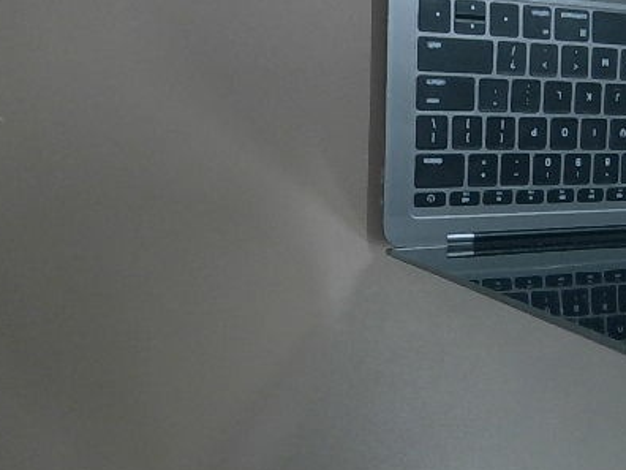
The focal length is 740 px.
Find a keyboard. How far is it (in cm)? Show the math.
Pixel: (550, 103)
Opposite edges: (612, 205), (617, 12)
Span in pixels = sqrt((617 - 612)^2 + (205 - 12)^2) = 193 px
Physical span ≈ 10.3 cm
Distance = focal length * physical span / span in pixels = 740 * 10.3 / 193 = 39.5 cm
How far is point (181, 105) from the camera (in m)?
0.312
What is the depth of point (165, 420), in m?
0.317
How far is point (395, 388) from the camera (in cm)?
36.1
